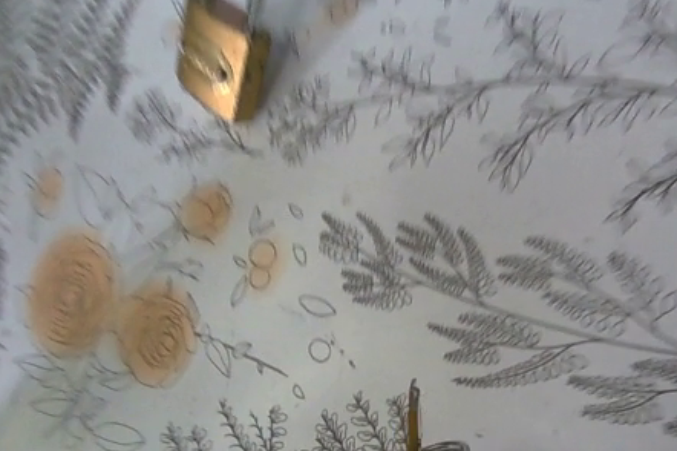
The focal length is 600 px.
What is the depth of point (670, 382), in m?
0.117
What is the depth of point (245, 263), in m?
0.165
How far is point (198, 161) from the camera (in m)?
0.179
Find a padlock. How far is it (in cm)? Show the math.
Pixel: (222, 60)
Opposite edges: (186, 2), (259, 11)
Size in pixels = sqrt((259 - 186)**2 + (11 - 2)**2) = 74 px
Real size ~ 2.0 cm
Depth = focal length * real size / size in pixels = 600 * 2.0 / 74 = 16.2 cm
